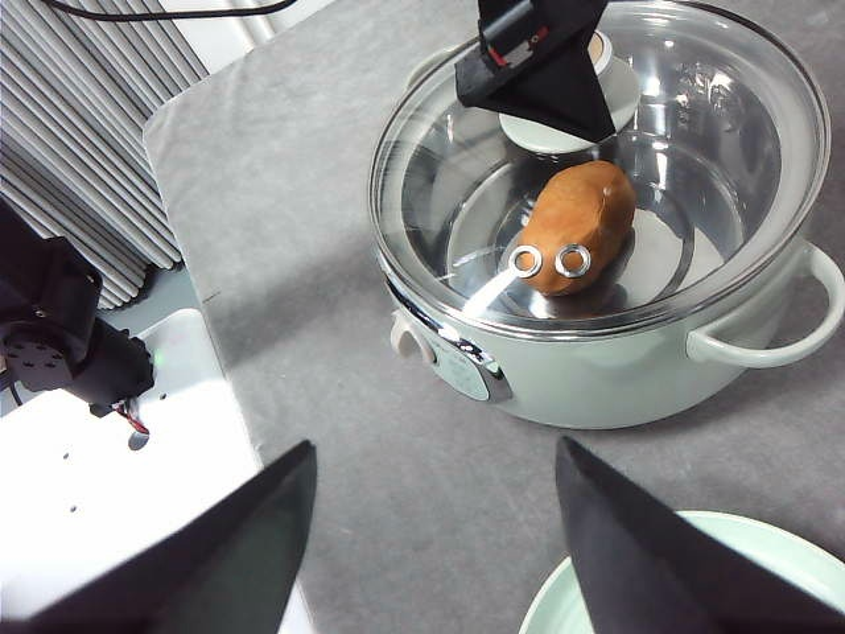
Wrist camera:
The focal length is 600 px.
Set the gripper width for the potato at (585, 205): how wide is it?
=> 58 millimetres
